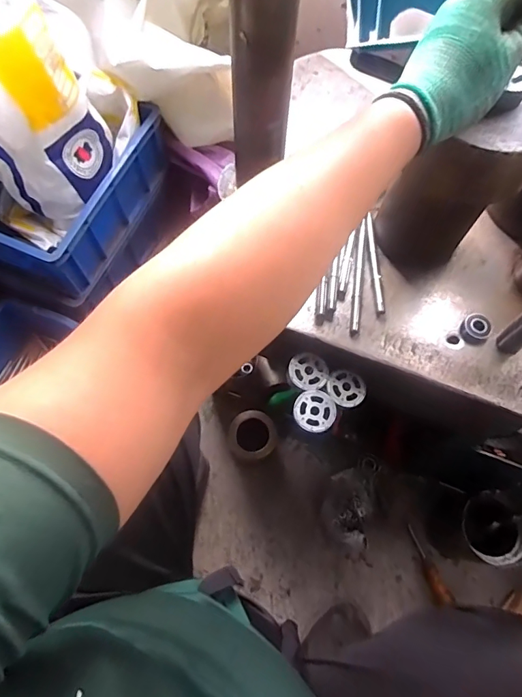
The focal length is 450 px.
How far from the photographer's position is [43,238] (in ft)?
2.902

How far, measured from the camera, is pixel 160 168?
983 mm

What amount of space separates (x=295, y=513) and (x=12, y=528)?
0.753 metres

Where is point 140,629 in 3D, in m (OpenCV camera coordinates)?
(-0.097, 0.224, 0.356)

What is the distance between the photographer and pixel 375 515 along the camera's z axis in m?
0.861

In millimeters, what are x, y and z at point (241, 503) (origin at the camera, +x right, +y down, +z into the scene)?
(-39, 312, 895)

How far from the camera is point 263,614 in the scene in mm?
517

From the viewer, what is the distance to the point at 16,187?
2.753 ft

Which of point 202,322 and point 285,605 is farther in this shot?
point 285,605

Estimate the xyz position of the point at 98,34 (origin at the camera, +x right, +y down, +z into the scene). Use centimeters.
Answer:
(-30.6, -59.1, 83.8)

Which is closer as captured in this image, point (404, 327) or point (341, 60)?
point (404, 327)

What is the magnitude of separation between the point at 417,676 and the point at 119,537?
34.0 centimetres

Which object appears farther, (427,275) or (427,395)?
(427,395)

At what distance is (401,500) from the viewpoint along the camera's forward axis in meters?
0.890

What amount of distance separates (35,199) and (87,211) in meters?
0.131

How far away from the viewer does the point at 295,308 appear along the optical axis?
12.48 inches

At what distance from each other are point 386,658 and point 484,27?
586 millimetres

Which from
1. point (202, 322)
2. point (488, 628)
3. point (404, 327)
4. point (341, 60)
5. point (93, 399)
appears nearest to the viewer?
point (93, 399)

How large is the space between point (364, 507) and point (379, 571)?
0.383ft

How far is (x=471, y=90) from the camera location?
0.331m

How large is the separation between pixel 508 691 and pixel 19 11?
0.977 metres

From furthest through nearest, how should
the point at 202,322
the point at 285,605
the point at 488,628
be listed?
the point at 285,605
the point at 488,628
the point at 202,322

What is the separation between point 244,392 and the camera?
0.931 m
